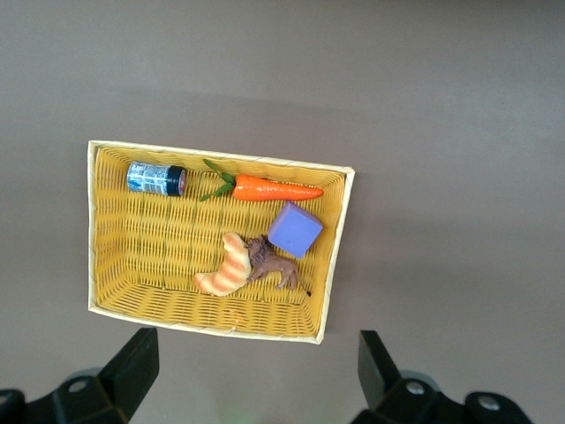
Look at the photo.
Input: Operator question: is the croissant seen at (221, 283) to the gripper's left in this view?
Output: Yes.
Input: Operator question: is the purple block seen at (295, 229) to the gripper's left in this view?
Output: No.
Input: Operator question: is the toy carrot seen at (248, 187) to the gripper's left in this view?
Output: Yes.
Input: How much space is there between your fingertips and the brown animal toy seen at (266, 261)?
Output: 16.1 inches.
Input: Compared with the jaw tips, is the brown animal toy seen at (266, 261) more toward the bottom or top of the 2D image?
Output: Top.
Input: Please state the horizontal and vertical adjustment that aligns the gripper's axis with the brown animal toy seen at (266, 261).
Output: 0.6 inches to the left, 2.6 inches down.
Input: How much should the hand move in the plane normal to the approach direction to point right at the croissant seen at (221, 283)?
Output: 3.6 inches to the left, 4.1 inches down.
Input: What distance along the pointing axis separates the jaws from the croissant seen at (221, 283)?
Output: 15.8 inches.
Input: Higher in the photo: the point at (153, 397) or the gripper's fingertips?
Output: The gripper's fingertips.
